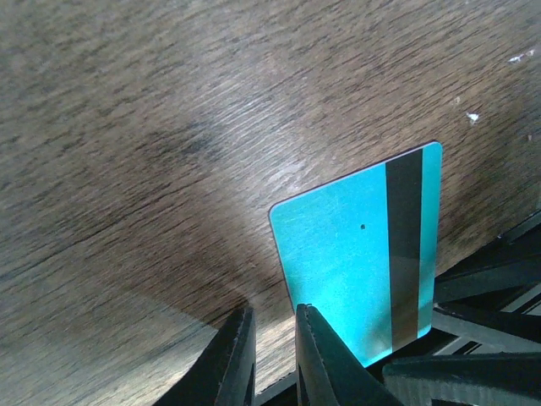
distant one of pixel (250, 45), pixel (250, 348): pixel (250, 348)
pixel (250, 45) to pixel (250, 348) straight line (metres): 0.071
pixel (45, 29) camera range (metres): 0.052
camera depth of pixel (298, 72) (metres): 0.070
pixel (278, 196) depth (metres): 0.082
depth separation pixel (188, 155) to pixel (493, 300) (metres): 0.079
